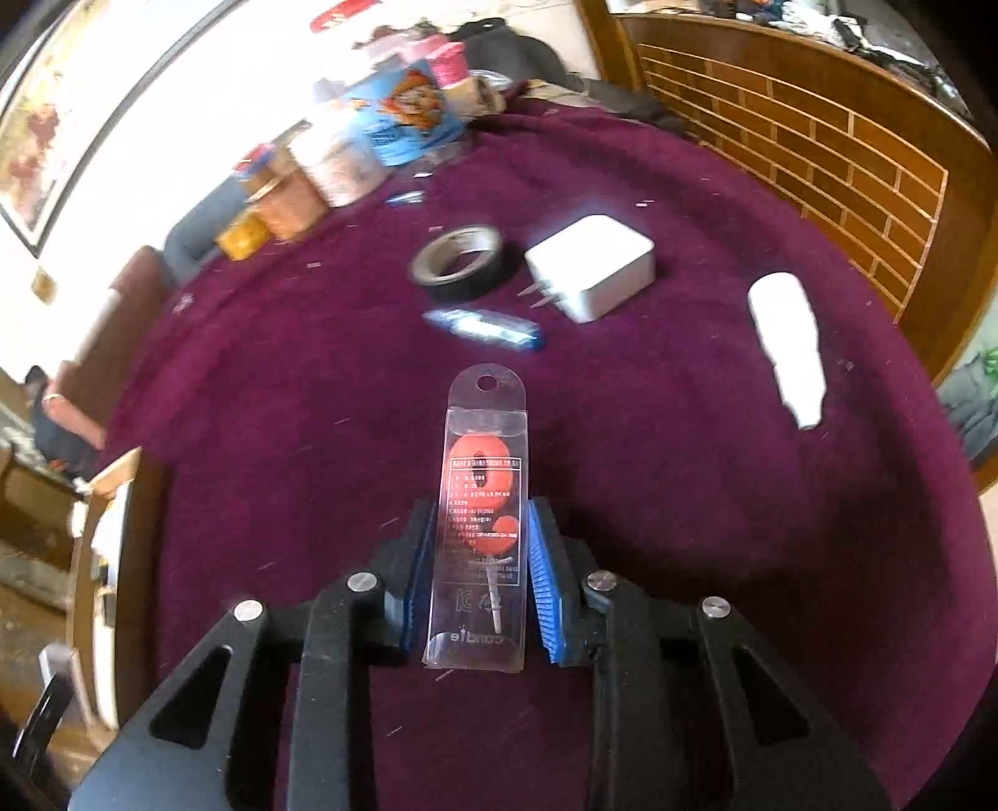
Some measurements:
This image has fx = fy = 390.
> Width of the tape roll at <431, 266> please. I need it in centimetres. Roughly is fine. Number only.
5
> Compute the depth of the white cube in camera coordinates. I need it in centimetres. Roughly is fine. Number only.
17
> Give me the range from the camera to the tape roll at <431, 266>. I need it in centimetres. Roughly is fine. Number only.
23
